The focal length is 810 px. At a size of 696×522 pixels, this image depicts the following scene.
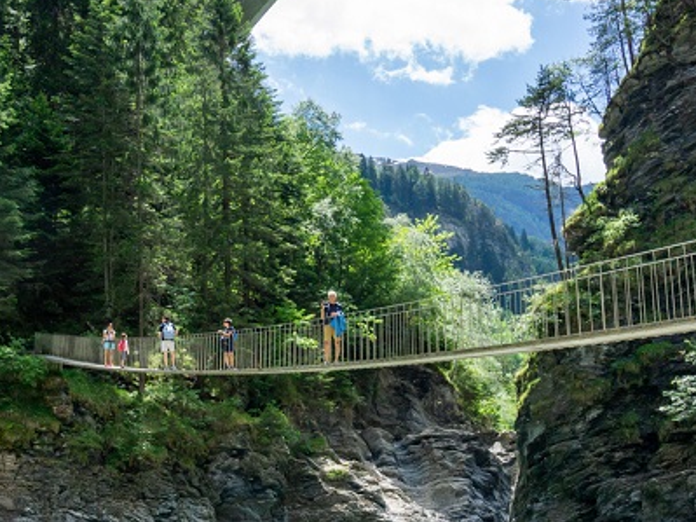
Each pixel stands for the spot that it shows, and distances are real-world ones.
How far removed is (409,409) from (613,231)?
10898mm

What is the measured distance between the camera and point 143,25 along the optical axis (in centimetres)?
2319

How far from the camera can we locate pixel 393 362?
11618 mm

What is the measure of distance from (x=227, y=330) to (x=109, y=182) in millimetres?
7090

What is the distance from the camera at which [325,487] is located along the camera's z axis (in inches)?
898

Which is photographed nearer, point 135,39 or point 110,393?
point 110,393

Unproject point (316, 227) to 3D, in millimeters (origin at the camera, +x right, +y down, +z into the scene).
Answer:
(-1251, -1239, 31173)

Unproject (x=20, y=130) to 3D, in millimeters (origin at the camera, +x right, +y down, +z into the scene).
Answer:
(-9473, -3759, 23095)

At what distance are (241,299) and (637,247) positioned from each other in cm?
1134

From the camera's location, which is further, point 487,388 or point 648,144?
point 487,388

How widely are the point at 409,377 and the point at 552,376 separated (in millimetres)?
9643

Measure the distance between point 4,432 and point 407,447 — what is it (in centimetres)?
1523

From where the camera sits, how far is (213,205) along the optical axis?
24.3 m

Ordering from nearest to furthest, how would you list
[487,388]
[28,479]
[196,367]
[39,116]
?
[28,479]
[196,367]
[39,116]
[487,388]

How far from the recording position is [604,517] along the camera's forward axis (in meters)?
20.6

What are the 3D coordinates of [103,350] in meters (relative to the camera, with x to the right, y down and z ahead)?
(-5.54, 2.02, 18.01)

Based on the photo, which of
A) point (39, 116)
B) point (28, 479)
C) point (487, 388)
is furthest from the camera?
point (487, 388)

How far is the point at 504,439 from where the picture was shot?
33.7 m

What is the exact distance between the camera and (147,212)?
71.4ft

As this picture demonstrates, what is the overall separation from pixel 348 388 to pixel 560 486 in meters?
8.78

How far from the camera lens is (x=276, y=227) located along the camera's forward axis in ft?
83.9

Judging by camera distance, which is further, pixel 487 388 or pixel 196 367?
pixel 487 388

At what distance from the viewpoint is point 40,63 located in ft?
90.3
